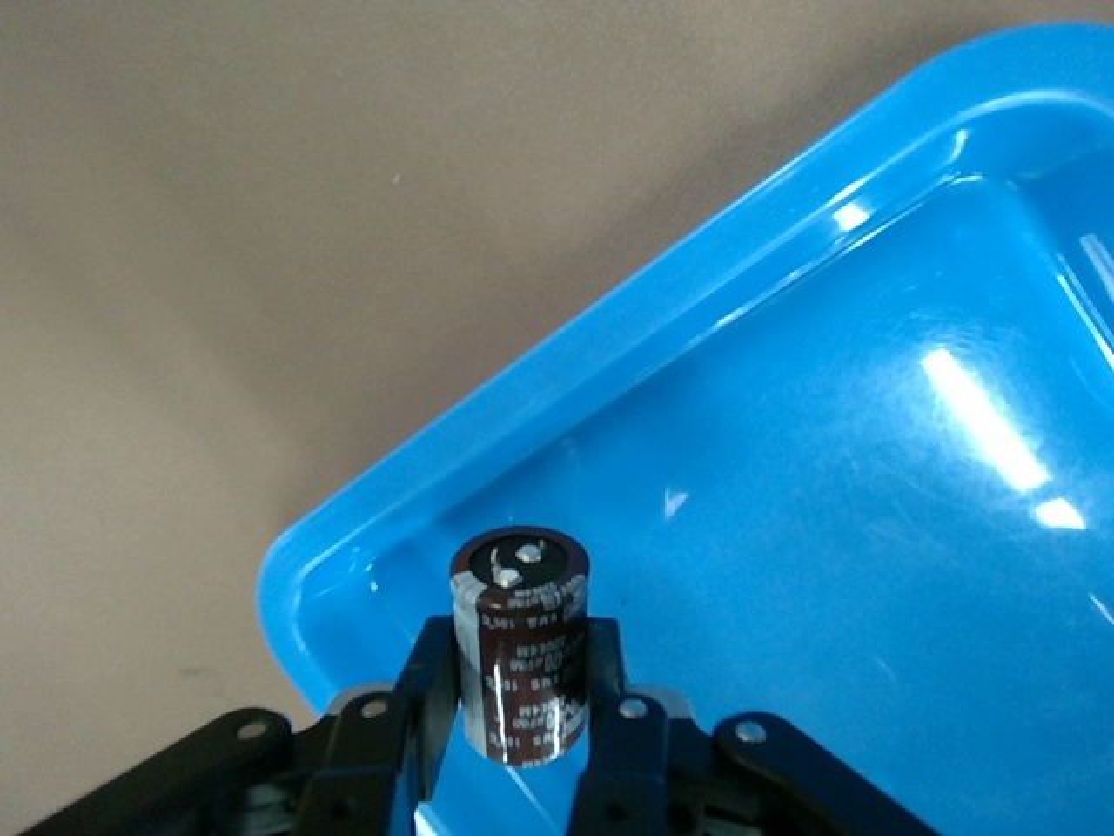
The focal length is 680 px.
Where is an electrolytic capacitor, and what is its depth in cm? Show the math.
Pixel: (519, 638)
Opposite edges: (520, 528), (520, 765)
Span in pixels = 765 - 528 = 237 px
Real span ≈ 5.1 cm
Distance from the camera = focal length · real span / span in pixels = 680 · 5.1 / 237 = 14.6 cm
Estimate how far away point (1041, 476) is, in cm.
16.8
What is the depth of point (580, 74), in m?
0.17
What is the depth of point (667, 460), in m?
0.19
